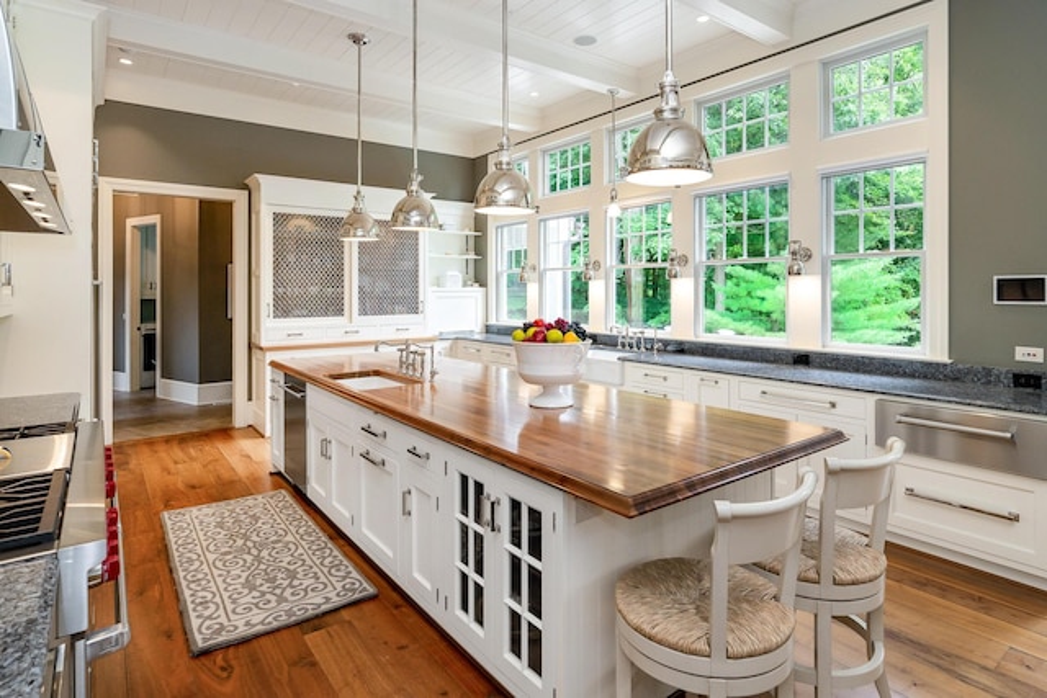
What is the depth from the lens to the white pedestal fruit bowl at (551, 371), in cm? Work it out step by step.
Edge pixels: (513, 346), (590, 346)
Real span across the view ≈ 31.3 cm
Span in pixels = 590 − 513 = 77 px
Focal length ≈ 590 px
Depth = focal length × real span / span in pixels = 590 × 31.3 / 77 = 239.8 cm
